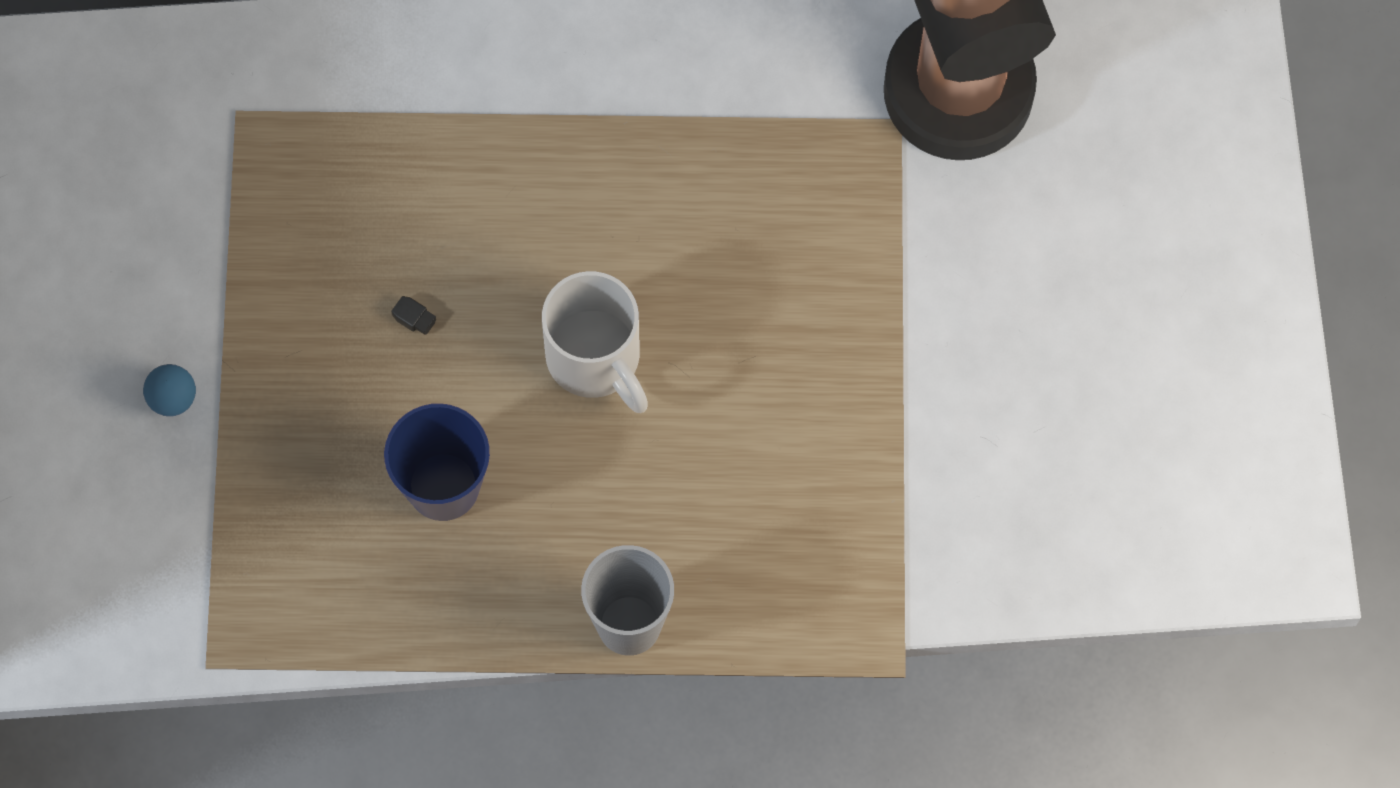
line length the cup at <628, 597> to the ball at <169, 390> (m) = 0.38
the mug at <593, 338> ↔ the surface at <672, 391> distance (m) = 0.07
sensor-to-ball at <169, 390> distance (m) = 2.82
the mug at <593, 338> depth (m) = 2.87
the cup at <628, 597> z-depth (m) = 2.80
more distant of the surface at <167, 403> / the surface at <183, 782> = surface at <183, 782>
